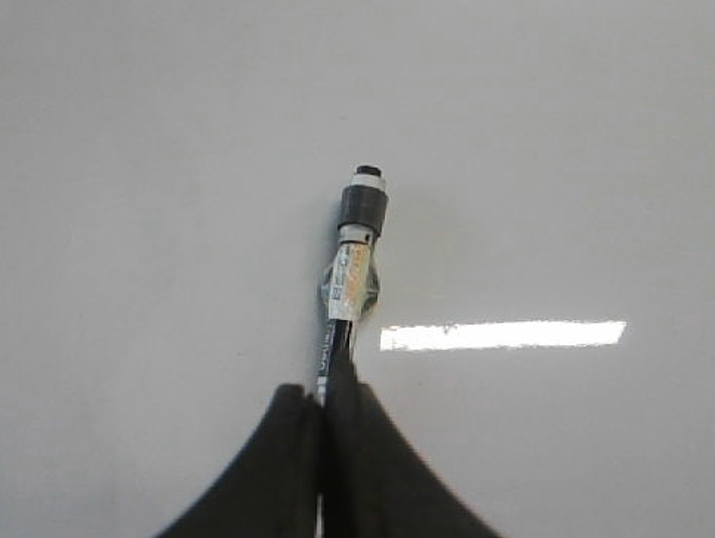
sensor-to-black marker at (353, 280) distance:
0.365 m
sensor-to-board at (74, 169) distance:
0.386 m
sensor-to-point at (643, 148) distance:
0.397 m
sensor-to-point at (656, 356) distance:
0.378 m
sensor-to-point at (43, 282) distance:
0.376 m
